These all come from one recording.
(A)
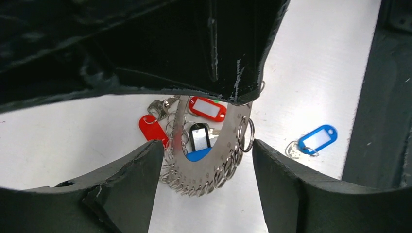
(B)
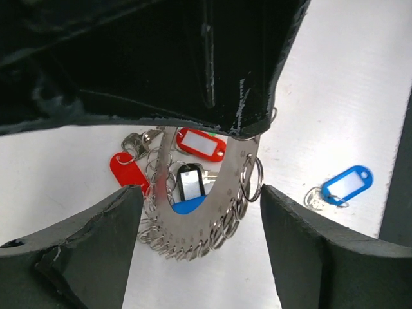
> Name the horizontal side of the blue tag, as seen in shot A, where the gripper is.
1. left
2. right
1
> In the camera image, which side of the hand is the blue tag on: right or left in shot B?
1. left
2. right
2
